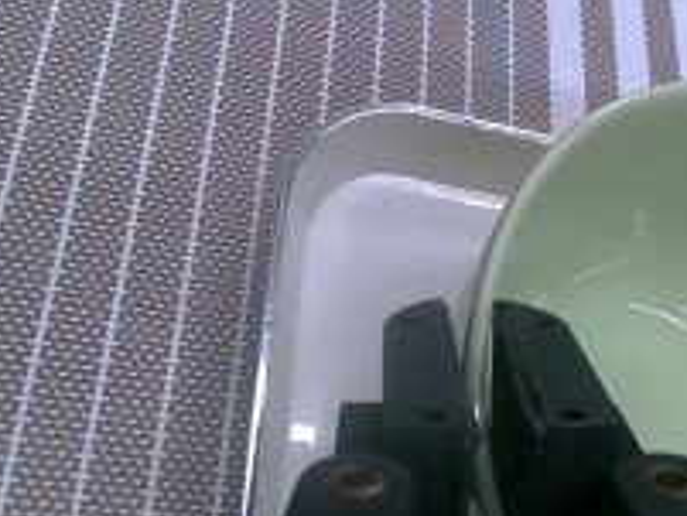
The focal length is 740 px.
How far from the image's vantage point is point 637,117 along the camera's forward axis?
111 mm

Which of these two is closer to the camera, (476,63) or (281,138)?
(281,138)

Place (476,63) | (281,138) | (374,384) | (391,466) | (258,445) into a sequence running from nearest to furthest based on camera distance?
(391,466)
(258,445)
(374,384)
(281,138)
(476,63)

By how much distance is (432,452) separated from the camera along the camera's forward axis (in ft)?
0.245

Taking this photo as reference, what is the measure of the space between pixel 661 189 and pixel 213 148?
9.7 centimetres

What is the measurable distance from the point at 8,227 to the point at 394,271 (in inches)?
3.20

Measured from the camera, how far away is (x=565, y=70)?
21.2 cm

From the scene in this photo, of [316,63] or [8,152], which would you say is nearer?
[8,152]

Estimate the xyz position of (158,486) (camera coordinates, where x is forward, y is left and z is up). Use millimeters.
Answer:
(143, 35, -44)

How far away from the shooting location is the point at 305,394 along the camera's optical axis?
0.155 metres

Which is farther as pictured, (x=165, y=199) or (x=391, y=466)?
(x=165, y=199)

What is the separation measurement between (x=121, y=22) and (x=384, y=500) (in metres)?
0.149

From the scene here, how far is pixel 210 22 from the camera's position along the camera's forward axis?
0.187 m

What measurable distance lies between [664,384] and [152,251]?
0.393 ft

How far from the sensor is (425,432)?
75 millimetres

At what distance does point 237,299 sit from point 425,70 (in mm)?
82

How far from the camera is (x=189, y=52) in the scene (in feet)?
0.598

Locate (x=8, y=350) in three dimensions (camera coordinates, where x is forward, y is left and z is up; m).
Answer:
(0.146, 0.064, -0.018)

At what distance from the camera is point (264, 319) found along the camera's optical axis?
145 millimetres

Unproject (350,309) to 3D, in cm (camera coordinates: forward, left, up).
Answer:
(16.5, -0.2, -1.2)

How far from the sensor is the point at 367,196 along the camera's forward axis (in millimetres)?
176

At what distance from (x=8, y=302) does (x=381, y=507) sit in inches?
4.32

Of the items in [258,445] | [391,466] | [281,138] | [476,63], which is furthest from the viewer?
[476,63]
